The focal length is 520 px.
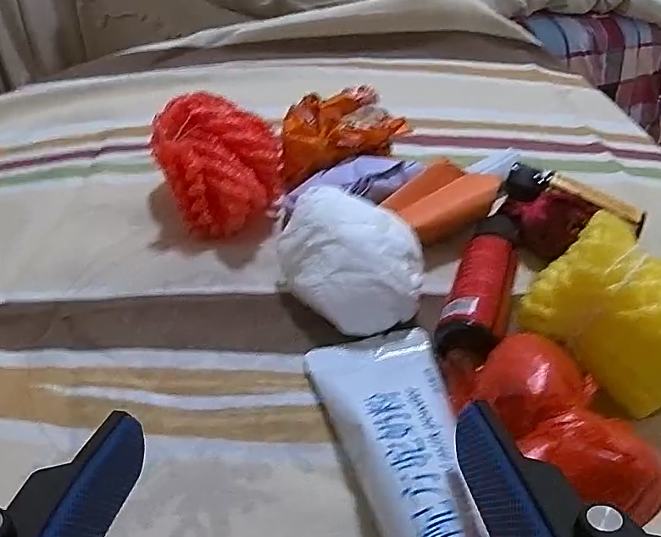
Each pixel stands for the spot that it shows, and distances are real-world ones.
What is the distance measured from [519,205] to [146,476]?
185 millimetres

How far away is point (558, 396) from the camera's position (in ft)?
0.44

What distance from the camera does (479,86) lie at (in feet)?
1.13

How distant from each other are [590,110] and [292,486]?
0.33m

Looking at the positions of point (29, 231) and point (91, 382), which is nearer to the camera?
point (91, 382)

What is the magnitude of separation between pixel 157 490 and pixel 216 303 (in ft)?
0.26

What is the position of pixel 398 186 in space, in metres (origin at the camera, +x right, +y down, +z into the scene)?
(0.030, -0.036, 0.227)

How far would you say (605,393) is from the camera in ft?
0.53

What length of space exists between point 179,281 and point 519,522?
16.2 cm

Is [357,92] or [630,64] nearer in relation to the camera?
[357,92]

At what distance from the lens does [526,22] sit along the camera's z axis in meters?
0.54

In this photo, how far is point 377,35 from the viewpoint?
385 mm

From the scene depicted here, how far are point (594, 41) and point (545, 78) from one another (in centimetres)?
36.5

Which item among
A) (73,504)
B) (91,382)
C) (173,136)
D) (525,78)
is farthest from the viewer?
(525,78)

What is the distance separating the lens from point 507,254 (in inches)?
7.49

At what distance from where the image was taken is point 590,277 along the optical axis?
15.1 centimetres

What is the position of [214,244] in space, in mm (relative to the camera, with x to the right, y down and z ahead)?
(-50, -11, 221)

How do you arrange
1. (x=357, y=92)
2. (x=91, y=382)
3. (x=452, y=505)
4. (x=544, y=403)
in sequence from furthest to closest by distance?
(x=357, y=92)
(x=91, y=382)
(x=544, y=403)
(x=452, y=505)

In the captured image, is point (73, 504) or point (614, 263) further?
point (614, 263)

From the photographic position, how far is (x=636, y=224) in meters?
0.21

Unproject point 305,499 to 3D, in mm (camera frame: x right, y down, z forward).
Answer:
(-7, 68, 142)

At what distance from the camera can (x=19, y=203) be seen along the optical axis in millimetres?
246

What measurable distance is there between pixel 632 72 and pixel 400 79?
2.091 ft
